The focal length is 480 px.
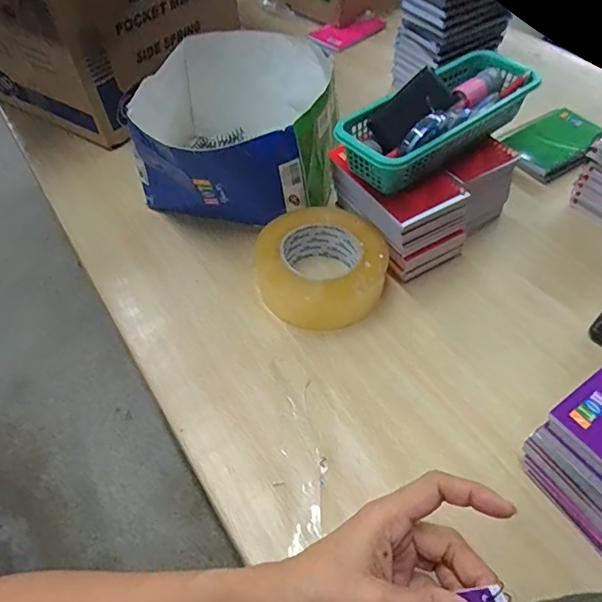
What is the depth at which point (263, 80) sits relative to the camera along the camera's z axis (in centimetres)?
64.8

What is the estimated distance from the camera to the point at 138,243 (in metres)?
0.58

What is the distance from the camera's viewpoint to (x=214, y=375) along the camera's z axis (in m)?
0.47

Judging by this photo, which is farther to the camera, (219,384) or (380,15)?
(380,15)

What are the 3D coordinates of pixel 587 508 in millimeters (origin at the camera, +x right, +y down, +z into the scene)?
(209, 151, 353)

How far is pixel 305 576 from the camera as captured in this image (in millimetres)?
269

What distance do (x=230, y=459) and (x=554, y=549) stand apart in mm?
260

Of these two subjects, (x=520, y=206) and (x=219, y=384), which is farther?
(x=520, y=206)

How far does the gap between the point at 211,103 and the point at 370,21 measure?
1.512 feet

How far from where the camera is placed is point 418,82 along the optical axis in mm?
489

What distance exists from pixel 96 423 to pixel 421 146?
1.37 meters

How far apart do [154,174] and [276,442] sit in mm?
347

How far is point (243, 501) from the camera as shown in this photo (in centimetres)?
38.7

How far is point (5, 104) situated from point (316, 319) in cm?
67.2

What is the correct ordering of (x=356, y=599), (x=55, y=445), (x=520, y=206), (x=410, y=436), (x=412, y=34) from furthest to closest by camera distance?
(x=55, y=445), (x=412, y=34), (x=520, y=206), (x=410, y=436), (x=356, y=599)

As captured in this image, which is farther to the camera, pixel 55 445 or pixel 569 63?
pixel 55 445

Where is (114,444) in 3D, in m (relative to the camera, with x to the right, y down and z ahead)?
(-0.548, 0.421, 1.423)

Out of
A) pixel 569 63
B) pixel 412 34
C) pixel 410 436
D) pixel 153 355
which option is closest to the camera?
pixel 410 436

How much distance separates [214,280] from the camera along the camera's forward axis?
1.781 feet

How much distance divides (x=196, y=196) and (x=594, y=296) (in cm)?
44.3

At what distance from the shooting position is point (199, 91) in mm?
658

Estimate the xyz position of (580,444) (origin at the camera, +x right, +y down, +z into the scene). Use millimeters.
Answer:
(184, 94, 318)

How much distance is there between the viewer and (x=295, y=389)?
1.490ft
